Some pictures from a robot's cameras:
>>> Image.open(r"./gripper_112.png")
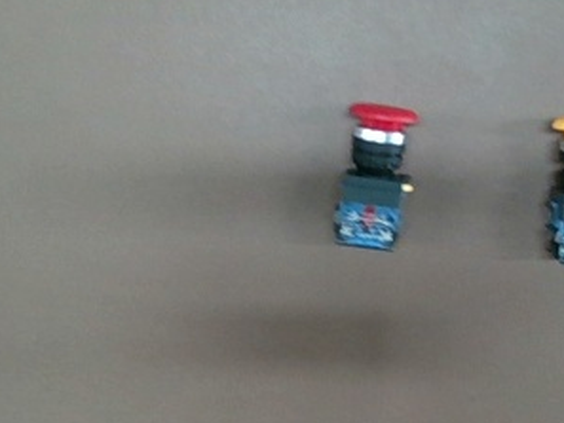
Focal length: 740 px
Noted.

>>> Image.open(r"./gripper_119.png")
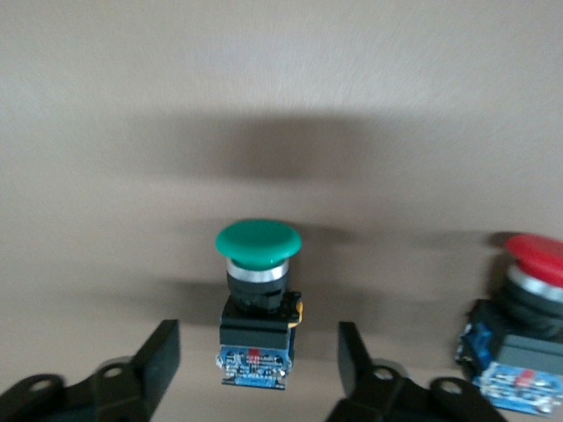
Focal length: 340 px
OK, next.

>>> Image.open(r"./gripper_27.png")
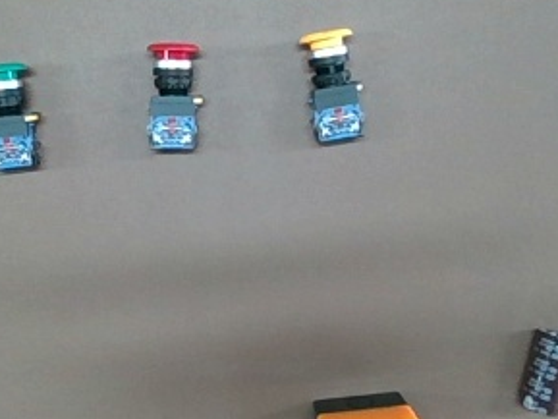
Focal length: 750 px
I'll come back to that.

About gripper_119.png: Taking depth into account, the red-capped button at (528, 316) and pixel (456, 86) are 107 millimeters apart.
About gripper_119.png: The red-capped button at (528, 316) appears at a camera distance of 149 millimeters.
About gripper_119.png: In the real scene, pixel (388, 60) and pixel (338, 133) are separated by 38 millimeters, point to point.
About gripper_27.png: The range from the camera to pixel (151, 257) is 586 millimeters.
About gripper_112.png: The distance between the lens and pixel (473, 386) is 445 millimeters.
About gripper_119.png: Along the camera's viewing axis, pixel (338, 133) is 160 millimeters out.
